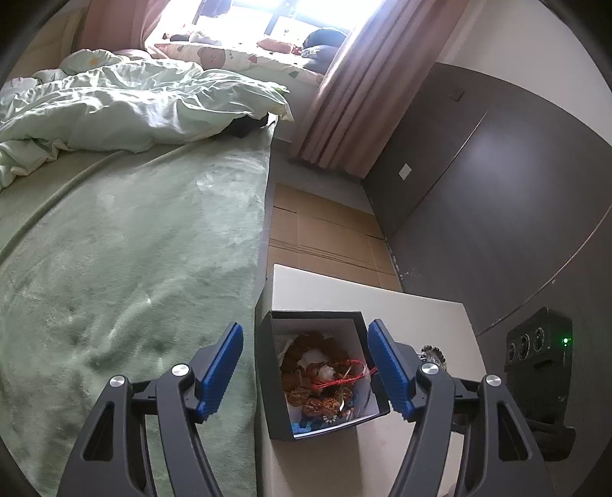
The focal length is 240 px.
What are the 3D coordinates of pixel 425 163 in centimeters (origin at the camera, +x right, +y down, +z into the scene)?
(66.4, -55.0, 111.1)

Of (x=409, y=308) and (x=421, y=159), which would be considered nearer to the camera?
(x=409, y=308)

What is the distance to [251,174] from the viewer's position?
461 mm

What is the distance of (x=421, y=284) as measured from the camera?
1017 mm

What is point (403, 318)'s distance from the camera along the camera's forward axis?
0.357 meters

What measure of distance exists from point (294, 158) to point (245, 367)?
5.225 feet

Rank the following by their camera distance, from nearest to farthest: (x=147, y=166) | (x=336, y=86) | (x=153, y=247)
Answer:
1. (x=153, y=247)
2. (x=147, y=166)
3. (x=336, y=86)

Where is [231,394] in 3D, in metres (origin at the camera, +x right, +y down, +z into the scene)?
(-0.074, 0.132, 0.199)

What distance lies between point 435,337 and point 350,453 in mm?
257

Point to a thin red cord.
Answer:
(352, 373)

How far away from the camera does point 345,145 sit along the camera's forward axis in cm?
144.1

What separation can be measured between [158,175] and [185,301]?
25.9cm

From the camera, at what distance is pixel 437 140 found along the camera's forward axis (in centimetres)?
102.0

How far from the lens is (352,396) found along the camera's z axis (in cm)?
20.5

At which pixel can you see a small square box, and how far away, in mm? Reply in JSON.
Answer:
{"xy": [318, 382], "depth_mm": 208}

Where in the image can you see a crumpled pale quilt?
(126, 107)

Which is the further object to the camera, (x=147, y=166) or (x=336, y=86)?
(x=336, y=86)

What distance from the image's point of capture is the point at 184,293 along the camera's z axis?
239mm

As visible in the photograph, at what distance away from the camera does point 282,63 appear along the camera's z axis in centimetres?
109.3

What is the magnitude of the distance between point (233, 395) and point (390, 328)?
0.800 ft
